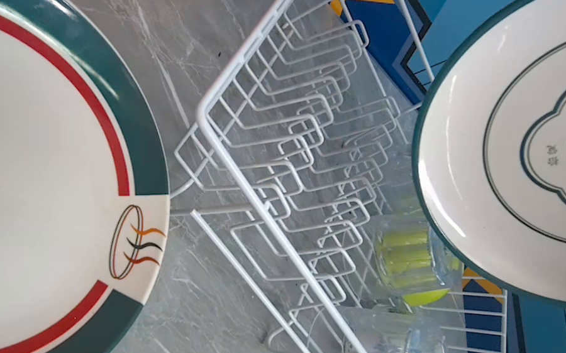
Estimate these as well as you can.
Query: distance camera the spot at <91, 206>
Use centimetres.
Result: around 22.7cm
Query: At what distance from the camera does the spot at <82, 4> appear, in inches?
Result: around 11.2in
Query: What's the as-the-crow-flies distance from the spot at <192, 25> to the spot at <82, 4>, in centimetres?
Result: around 10.2cm
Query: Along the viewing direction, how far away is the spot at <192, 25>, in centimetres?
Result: around 36.7cm
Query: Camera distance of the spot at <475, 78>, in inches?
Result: around 10.6in
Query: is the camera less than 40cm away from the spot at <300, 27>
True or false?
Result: false
